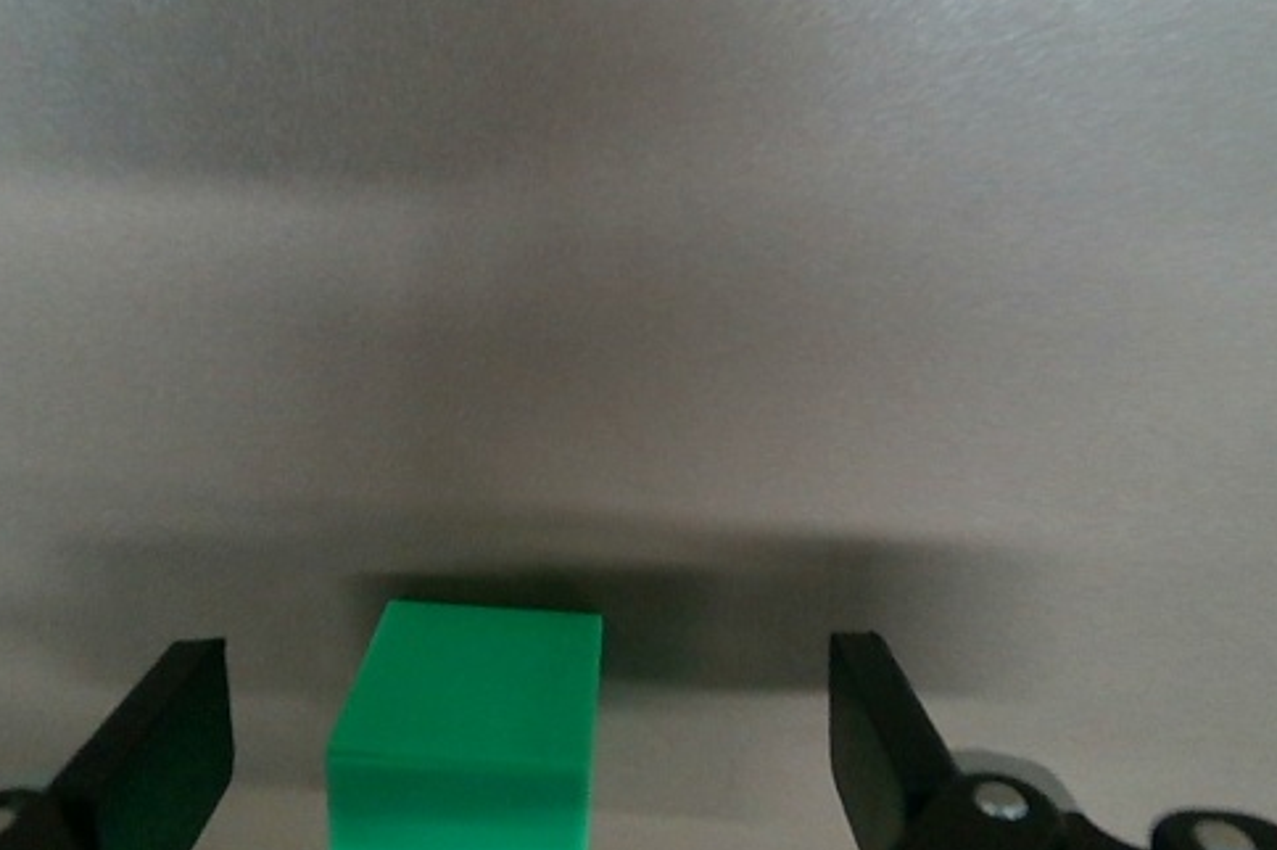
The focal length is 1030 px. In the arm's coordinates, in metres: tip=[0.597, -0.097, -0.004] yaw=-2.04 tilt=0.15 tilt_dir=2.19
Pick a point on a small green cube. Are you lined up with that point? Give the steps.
Small green cube: pixel (465, 756)
Spot straight below the gripper: (530, 653)
Error right in the image ~ -0.004 m
Error up in the image ~ 0.007 m (measured parallel to the ground, though from here the point appears below the landing spot)
Image right, in the arm's axes = (cos(yaw), sin(yaw)) = (cos(-2.04), sin(-2.04)) = (-0.452, -0.892)
Image up, in the arm's axes = (-sin(yaw), cos(yaw)) = (0.892, -0.452)
Move = error right * image right + error up * image up = -0.004 * (-0.452, -0.892) + 0.007 * (0.892, -0.452) = (0.008, 0.000) m
Target = tip + move = (0.597, -0.097) + (0.008, 0.000) = (0.605, -0.097) m
Length of the move = sqrt(0.008**2 + 0.000**2) = 0.008 m
Lined up (within 0.02 m)? 0.008 < 0.02, so yes
